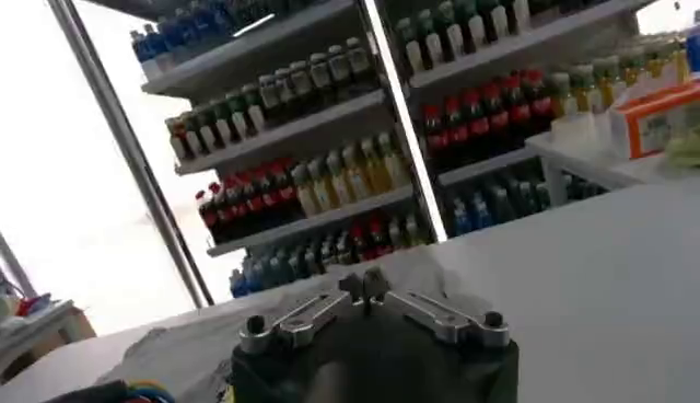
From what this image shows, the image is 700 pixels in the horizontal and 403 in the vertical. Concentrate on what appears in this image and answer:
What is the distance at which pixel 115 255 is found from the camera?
95.05 inches

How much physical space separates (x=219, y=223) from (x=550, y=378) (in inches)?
55.61

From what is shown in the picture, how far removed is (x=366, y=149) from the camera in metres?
1.348

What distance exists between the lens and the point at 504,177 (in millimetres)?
1413

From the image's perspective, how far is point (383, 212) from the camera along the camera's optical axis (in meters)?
1.522

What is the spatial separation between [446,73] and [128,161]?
1.911 m

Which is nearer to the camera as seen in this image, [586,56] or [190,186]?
[586,56]

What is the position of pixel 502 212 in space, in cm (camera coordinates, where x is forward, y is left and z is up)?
(129.7, -53.3, -1.6)

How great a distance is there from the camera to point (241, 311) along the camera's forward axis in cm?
62.4

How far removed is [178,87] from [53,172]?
1.472m

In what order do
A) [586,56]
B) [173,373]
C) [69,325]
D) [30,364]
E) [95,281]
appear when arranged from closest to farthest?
[173,373]
[69,325]
[586,56]
[30,364]
[95,281]

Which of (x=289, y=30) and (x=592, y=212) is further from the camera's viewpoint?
(x=289, y=30)

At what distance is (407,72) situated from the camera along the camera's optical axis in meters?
1.226

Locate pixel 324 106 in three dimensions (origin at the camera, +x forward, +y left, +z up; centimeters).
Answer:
(137.0, 11.3, 38.3)

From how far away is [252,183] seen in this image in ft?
4.762

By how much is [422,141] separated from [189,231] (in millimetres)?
1686

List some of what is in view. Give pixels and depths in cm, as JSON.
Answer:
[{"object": "shirt", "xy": [164, 357], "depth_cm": 55.7}]

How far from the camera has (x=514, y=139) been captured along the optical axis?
1.263 meters
